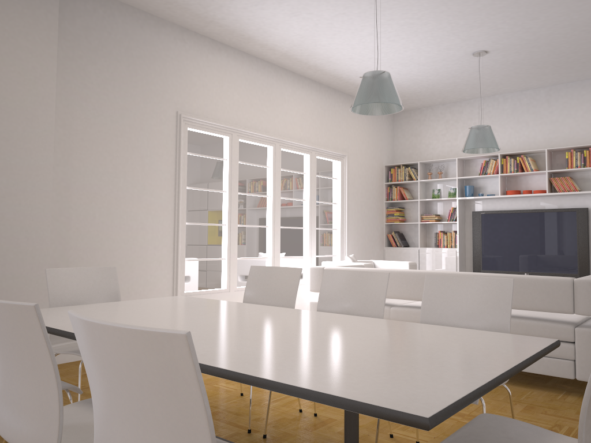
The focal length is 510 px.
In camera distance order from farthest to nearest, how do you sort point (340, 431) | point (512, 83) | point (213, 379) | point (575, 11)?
point (512, 83) → point (575, 11) → point (213, 379) → point (340, 431)

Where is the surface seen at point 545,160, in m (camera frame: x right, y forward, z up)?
(3.76, 7.71, 0.76)

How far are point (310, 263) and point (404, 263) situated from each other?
134 cm

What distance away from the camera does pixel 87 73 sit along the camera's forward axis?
4.84 metres

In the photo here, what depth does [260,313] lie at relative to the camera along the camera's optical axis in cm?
271

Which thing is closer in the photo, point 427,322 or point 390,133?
point 427,322

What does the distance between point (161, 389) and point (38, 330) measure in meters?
0.58

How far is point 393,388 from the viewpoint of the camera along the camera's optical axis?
4.39 ft

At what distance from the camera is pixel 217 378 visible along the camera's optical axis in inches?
162

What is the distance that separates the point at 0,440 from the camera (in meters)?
2.81

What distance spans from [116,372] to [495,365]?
1.12 metres

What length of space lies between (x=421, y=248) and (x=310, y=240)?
7.39 ft

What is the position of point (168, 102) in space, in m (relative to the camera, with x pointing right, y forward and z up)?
(-1.38, 5.56, 1.17)

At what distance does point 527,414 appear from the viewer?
10.8 feet

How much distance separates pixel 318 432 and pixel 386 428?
0.41 m

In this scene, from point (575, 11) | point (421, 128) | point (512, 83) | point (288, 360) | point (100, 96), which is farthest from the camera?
point (421, 128)

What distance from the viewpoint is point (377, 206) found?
891cm

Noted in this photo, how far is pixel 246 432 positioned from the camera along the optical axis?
9.68 feet

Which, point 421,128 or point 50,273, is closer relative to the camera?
point 50,273

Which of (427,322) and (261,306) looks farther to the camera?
(261,306)

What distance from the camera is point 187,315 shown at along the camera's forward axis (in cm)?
263

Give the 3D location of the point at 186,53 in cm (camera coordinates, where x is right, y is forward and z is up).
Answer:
(-123, 577, 177)

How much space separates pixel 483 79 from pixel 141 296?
5.64 metres
